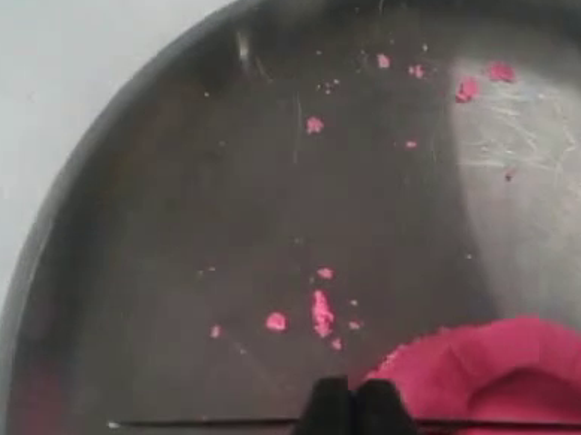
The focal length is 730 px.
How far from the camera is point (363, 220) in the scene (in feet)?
0.65

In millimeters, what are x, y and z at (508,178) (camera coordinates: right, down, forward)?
(65, -12, 217)

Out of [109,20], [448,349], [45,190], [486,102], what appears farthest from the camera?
[486,102]

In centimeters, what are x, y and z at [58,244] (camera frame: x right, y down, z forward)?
(-5.0, 0.6, 16.4)

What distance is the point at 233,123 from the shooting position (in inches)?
7.64

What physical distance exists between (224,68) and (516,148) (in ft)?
0.30

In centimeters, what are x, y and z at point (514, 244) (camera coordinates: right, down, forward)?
(6.5, 0.8, 21.0)

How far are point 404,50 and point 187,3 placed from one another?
0.210 ft

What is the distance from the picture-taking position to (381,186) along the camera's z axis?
0.669 ft

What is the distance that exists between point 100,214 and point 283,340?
0.05m

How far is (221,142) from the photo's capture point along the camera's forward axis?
19.2cm

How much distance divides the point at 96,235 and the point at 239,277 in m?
0.04

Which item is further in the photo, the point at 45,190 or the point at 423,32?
the point at 423,32

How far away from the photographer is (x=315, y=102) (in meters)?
0.21

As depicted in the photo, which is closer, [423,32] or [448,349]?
[448,349]

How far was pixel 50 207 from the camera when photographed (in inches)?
6.51

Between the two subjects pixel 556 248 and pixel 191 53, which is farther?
pixel 556 248

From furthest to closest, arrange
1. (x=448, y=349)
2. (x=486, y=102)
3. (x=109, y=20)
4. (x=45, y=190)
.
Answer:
(x=486, y=102)
(x=109, y=20)
(x=45, y=190)
(x=448, y=349)

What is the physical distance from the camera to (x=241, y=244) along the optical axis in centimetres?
18.6

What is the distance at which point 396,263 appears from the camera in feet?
0.65

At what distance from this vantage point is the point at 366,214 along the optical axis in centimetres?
20.0

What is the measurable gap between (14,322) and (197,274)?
0.04 meters

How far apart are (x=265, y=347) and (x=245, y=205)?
0.121ft
